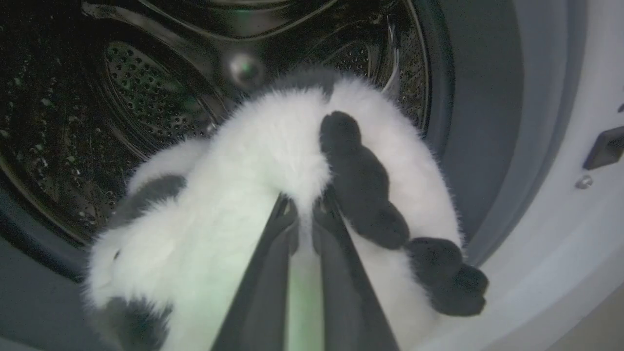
Comparing the spot at pixel (565, 311) and the spot at pixel (485, 175), the smaller distance from the camera belongs to the spot at pixel (485, 175).
The spot at pixel (485, 175) and the spot at pixel (64, 288) are 28.5 centimeters apart.
Of the spot at pixel (492, 270) and the spot at pixel (499, 216), the one farther from the camera is the spot at pixel (492, 270).
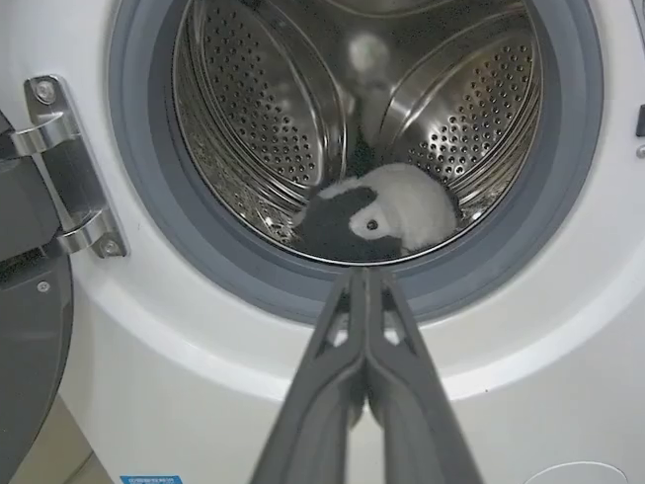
Comparing the spot at pixel (113, 47) and the plush toy @ (385, 219), the smaller distance from the camera belongs to the spot at pixel (113, 47).
The plush toy @ (385, 219) and the spot at pixel (132, 393) are 28.9 centimeters apart.
Of the spot at pixel (107, 318) and the spot at pixel (613, 304), the one farther from the camera is the spot at pixel (107, 318).
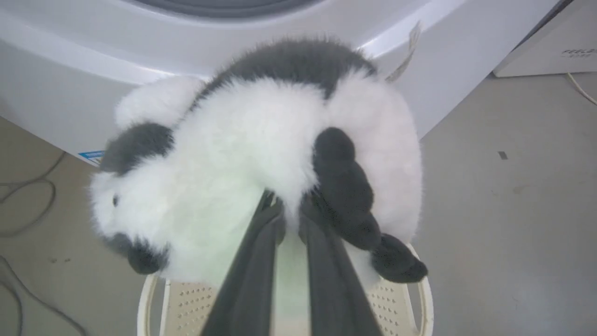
Comparing the spot at pixel (52, 197) and the spot at pixel (399, 304), the smaller distance from the camera belongs to the spot at pixel (399, 304).
The spot at pixel (59, 65) and the spot at pixel (406, 322) are 48.2 centimeters apart.
Of the spot at pixel (59, 65) and the spot at pixel (457, 198), the one farther from the camera is the spot at pixel (457, 198).
